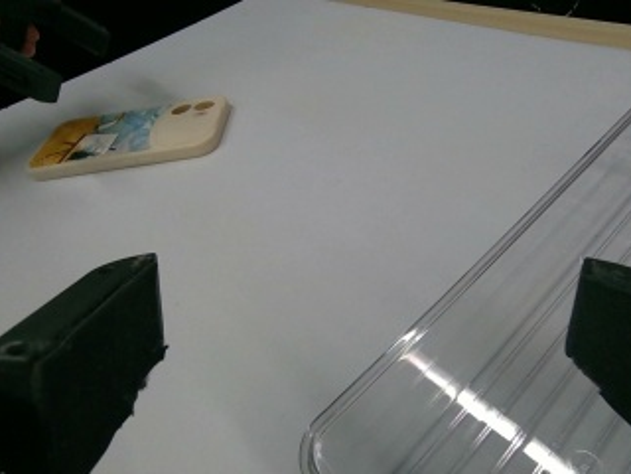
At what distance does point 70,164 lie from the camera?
1.160 feet

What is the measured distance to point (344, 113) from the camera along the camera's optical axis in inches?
13.07

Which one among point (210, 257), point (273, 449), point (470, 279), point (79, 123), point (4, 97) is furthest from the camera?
point (4, 97)

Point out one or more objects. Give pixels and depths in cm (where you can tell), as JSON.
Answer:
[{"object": "long clear plastic tray", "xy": [616, 220]}, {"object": "phone case", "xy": [135, 133], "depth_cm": 36.6}]

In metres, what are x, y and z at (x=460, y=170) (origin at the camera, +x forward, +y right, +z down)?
(0.262, 0.089, -0.041)

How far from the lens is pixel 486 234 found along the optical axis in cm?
22.6

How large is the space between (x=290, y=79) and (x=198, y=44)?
18.2 cm

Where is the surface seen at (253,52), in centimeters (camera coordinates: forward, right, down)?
(44.9, -6.5, -19.3)

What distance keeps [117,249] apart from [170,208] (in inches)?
1.73

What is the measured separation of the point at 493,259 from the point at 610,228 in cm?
6.3

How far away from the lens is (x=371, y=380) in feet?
0.60

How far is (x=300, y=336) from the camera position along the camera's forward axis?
20.8 centimetres

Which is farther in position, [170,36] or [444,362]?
[170,36]

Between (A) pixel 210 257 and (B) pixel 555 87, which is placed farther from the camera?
(B) pixel 555 87

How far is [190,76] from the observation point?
0.45 meters

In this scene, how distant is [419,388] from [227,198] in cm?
17.7

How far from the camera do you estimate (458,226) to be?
0.765 feet

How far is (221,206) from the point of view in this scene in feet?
0.95
